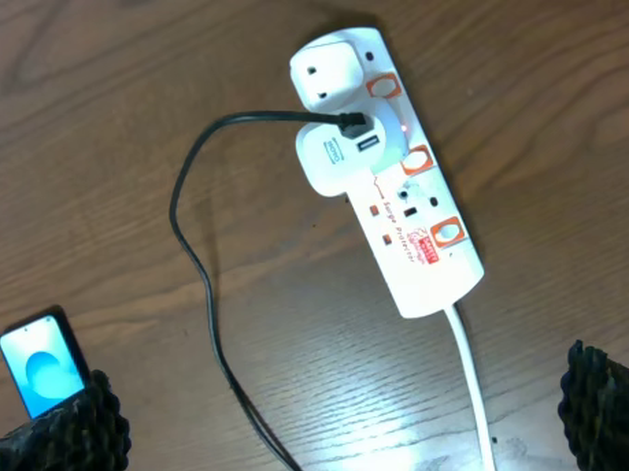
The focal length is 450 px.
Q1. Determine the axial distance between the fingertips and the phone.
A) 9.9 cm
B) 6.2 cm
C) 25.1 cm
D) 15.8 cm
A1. C) 25.1 cm

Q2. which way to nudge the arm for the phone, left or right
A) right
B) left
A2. B) left

